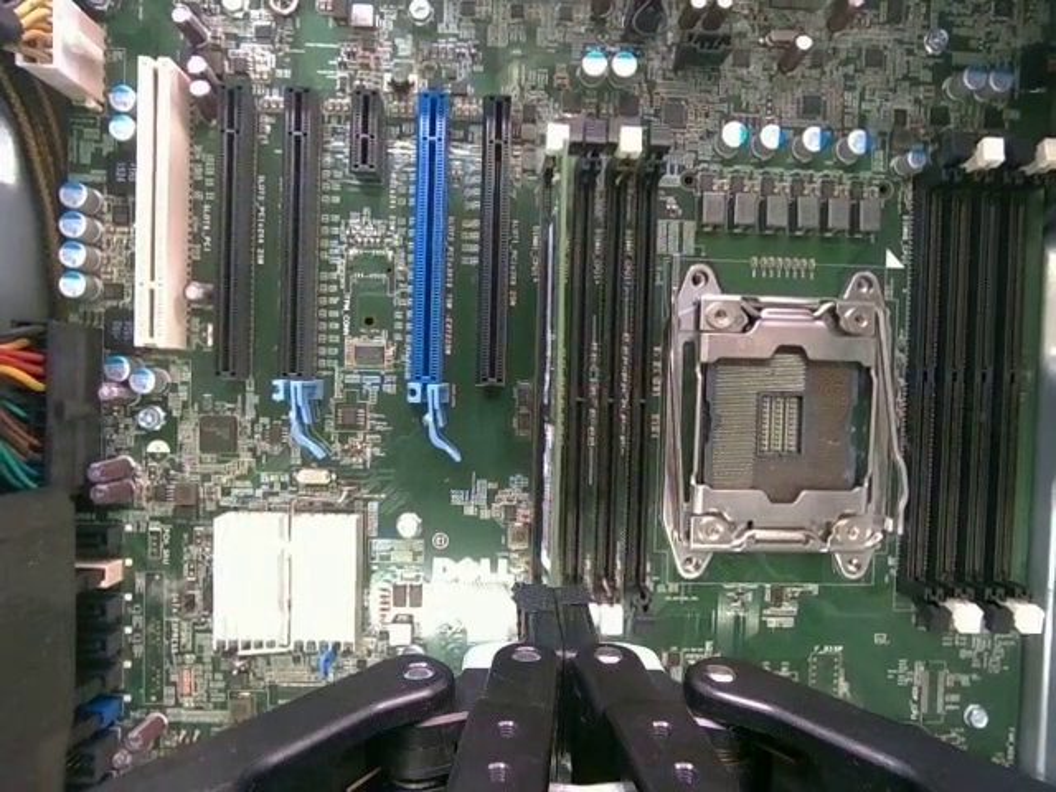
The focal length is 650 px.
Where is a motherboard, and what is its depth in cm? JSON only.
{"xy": [482, 297], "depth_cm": 20.8}
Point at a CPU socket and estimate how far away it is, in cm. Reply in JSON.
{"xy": [782, 457], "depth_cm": 21.4}
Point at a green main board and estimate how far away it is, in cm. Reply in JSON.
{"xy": [782, 611], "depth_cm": 21.8}
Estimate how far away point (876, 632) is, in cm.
22.0
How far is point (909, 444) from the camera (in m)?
0.215
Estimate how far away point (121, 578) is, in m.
0.207
